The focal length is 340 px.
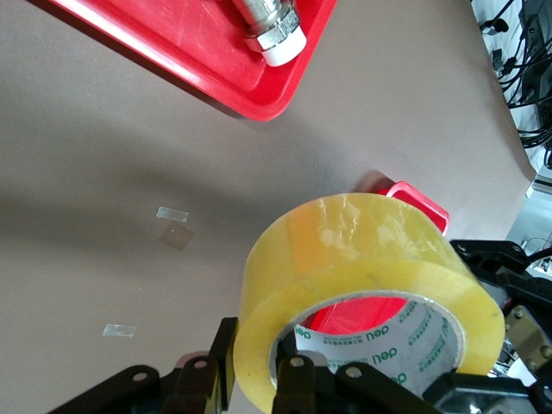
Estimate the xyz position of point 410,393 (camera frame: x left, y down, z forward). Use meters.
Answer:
(-0.039, 0.054, 0.098)

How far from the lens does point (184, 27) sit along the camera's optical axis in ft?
0.88

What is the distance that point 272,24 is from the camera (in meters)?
0.27

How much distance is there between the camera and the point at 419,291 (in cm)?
11.9

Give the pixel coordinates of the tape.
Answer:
[362,250]

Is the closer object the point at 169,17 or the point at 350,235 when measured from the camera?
the point at 350,235

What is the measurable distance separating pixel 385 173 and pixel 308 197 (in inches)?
6.26

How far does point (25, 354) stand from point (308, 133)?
352 mm

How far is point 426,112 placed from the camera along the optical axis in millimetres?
528

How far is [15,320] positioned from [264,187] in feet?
0.85

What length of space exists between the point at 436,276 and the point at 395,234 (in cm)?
2.0

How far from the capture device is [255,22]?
26.8cm

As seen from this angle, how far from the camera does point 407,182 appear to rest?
568mm

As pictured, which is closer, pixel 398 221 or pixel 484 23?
pixel 398 221

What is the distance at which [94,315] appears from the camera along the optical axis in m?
0.32

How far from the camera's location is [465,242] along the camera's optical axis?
234 millimetres

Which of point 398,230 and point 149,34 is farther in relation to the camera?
point 149,34

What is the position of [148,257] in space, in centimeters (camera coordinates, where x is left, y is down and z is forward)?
(12.8, 4.6, 32.9)
